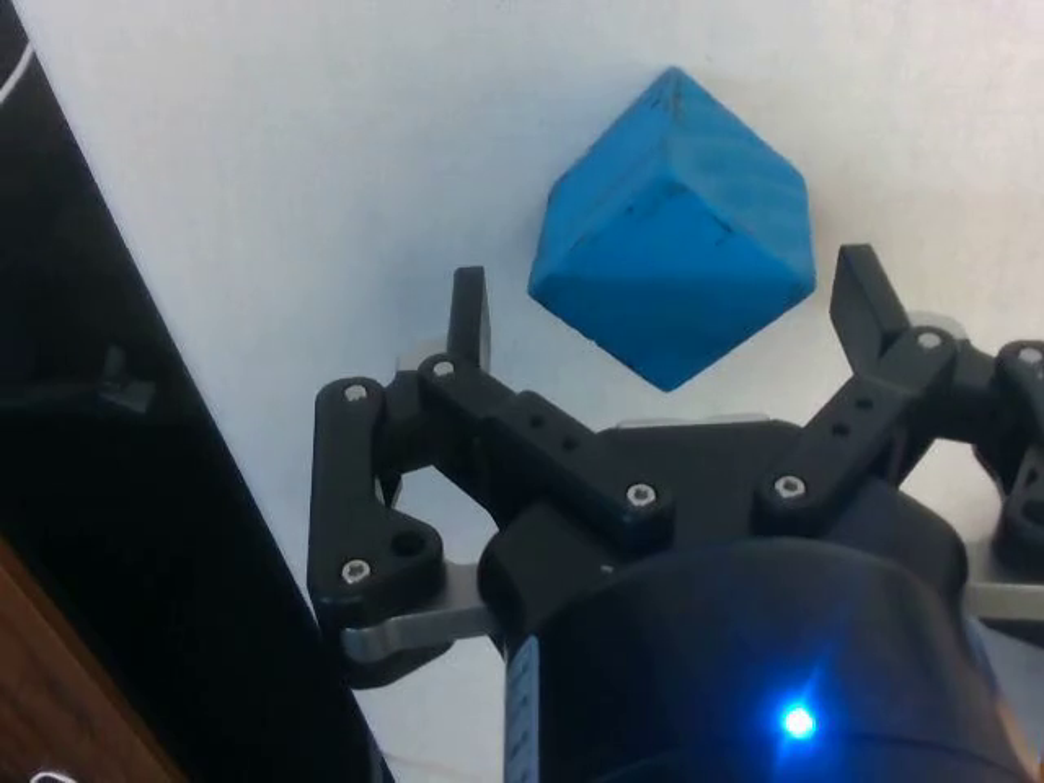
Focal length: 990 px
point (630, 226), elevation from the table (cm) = 6
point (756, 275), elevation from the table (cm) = 6
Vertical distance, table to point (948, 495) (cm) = 0
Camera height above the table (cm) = 24
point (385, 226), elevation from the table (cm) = 0
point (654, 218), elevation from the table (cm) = 6
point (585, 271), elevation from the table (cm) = 6
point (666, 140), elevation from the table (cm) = 5
